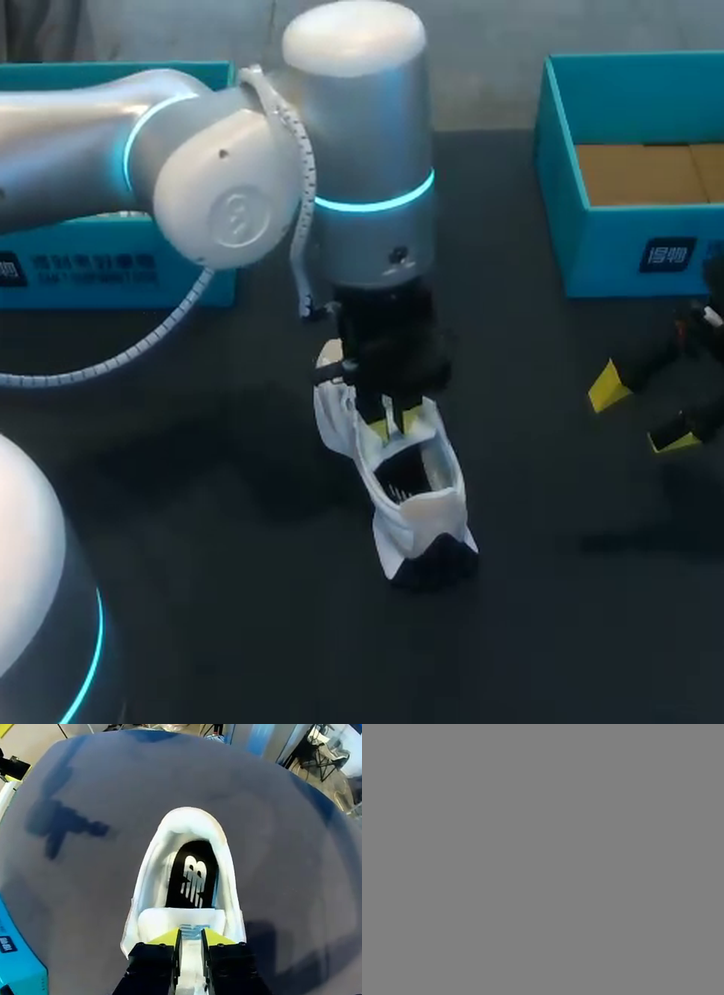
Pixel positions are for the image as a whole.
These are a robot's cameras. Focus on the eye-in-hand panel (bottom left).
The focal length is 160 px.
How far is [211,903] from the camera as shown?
162 millimetres

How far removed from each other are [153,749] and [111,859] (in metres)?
0.264

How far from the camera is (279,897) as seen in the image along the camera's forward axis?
201 mm

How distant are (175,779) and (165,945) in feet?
0.886

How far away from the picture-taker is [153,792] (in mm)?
260

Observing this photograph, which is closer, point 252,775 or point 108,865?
point 108,865

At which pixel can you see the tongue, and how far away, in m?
[179,923], 0.117 m

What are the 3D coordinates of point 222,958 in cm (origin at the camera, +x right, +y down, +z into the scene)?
(2.1, 5.3, 7.0)

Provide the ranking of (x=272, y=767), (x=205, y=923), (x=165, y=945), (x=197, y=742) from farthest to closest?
(x=197, y=742)
(x=272, y=767)
(x=205, y=923)
(x=165, y=945)

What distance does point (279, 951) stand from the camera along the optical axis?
179mm

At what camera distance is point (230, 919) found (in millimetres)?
111

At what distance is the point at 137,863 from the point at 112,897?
0.065m

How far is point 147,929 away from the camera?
115 mm

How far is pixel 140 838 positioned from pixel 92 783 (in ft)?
0.651

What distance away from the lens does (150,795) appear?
259mm

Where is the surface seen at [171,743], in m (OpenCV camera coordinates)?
(-0.028, -0.274, 0.298)

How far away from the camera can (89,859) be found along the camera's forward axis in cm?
23.6

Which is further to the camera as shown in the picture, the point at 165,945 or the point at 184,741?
the point at 184,741
